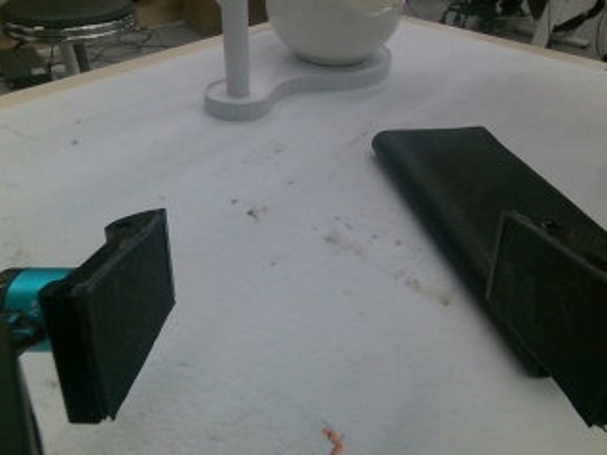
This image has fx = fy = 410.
Q1. Give the depth of point (452, 52) relative to the camera. In cm, please.
A1. That's 52.2 centimeters.

Q2. Give me the range from the camera to point (355, 131). In cm, please.
A2. Close to 34.2 centimeters.

Q3. Would point (312, 435) be more than 8 centimeters from the camera in this shot?
A3. Yep.

Q4. How far does point (533, 186) lie from the point of view of this shot in cm?
A4. Point (533, 186) sits about 26.0 centimeters away.

Q5. How far into the scene is point (448, 266), counting from the camera in cm?
A5. 23.0 centimeters, roughly.

Q6. What's the as-the-crow-flies distance from point (312, 435) to point (52, 27) in cm?
A6. Looks like 110.8 centimeters.

Q7. Please compare point (52, 27) and point (414, 80) and say which is nearer to the camera.
A7. Point (414, 80) is the nearer one.

